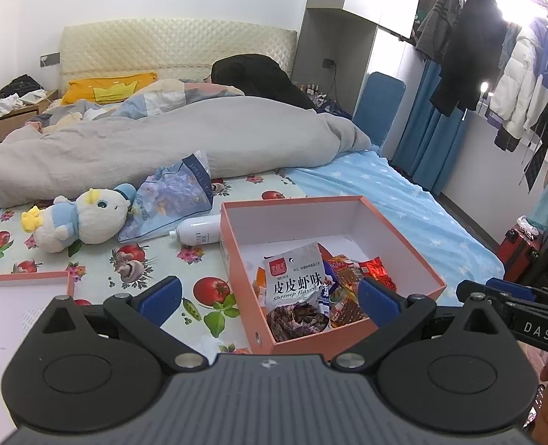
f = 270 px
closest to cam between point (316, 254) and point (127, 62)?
point (316, 254)
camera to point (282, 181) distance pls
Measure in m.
0.83
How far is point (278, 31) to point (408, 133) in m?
1.51
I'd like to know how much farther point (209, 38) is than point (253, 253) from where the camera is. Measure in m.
1.00
